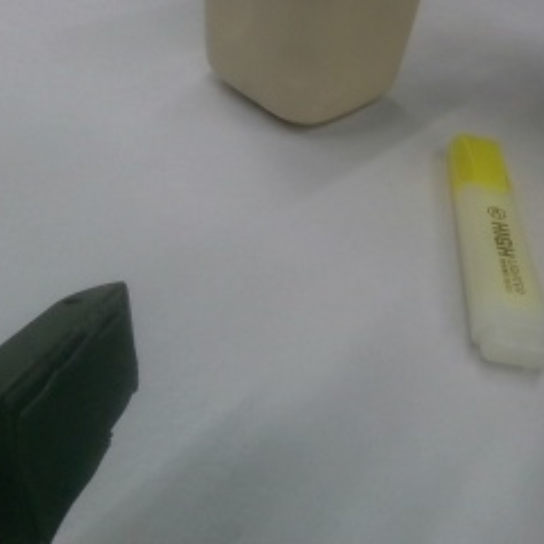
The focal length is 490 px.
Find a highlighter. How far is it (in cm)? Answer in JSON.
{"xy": [497, 266], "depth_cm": 16.9}
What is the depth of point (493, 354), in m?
0.153
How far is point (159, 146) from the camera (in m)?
0.213
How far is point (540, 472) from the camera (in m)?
0.137
